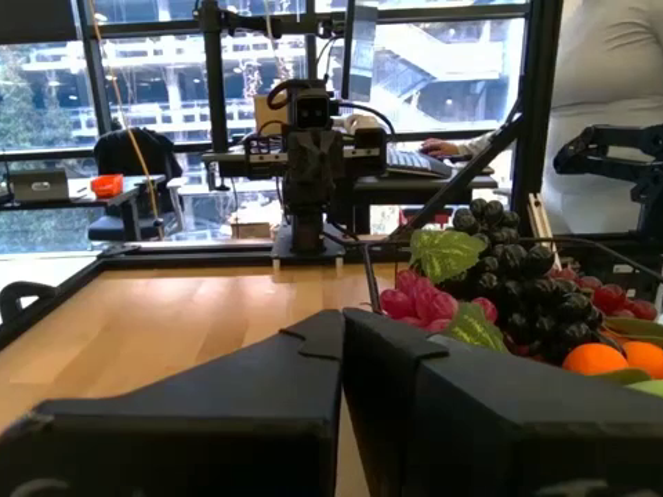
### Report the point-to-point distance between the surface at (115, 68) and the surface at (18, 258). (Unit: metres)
Roughly 1.30 meters

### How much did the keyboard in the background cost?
Can't tell from the photo

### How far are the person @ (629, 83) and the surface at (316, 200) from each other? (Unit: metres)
Roughly 0.77 meters

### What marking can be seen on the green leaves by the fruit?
Lighter veins

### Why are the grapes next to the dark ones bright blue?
They aren't blue; the grapes next to the dark ones are pinkish red.

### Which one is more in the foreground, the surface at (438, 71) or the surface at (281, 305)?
The surface at (281, 305)

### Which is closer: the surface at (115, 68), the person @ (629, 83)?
The person @ (629, 83)

